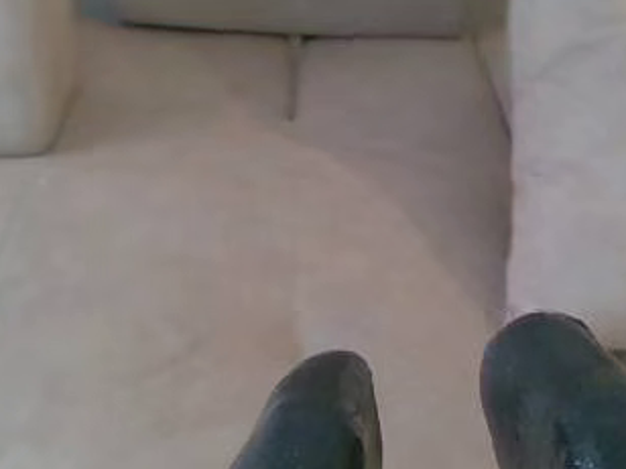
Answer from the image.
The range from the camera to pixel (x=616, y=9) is 74.6 cm.
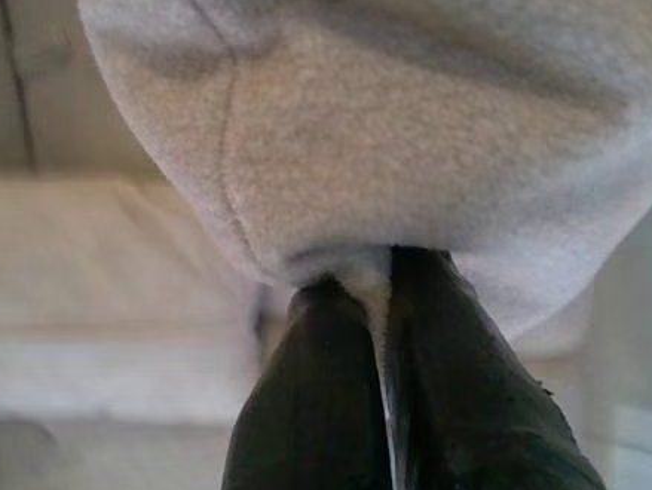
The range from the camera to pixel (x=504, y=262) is 8.3 cm.
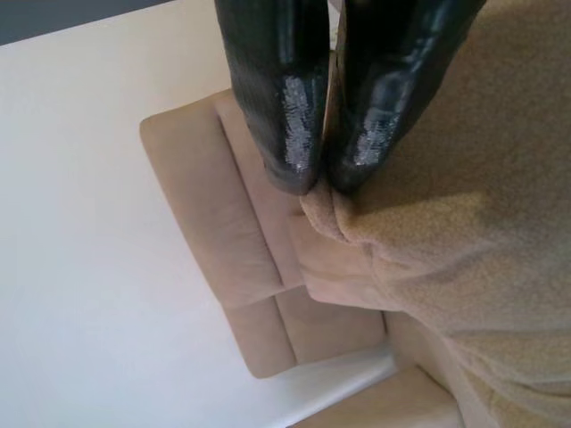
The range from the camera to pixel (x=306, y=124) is 6.2 cm.
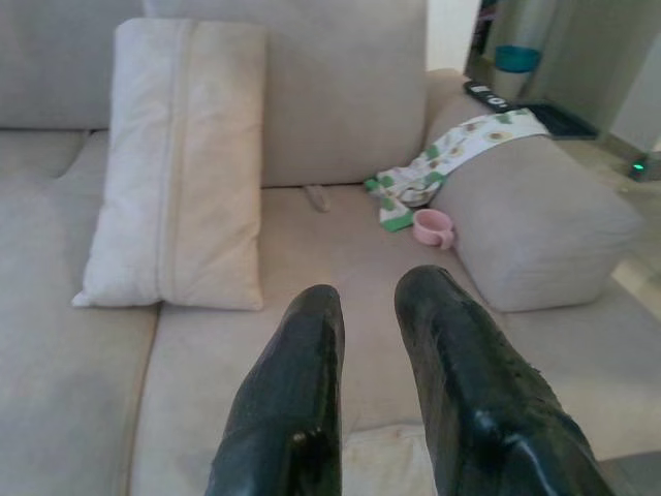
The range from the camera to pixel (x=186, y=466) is 49.8 cm.
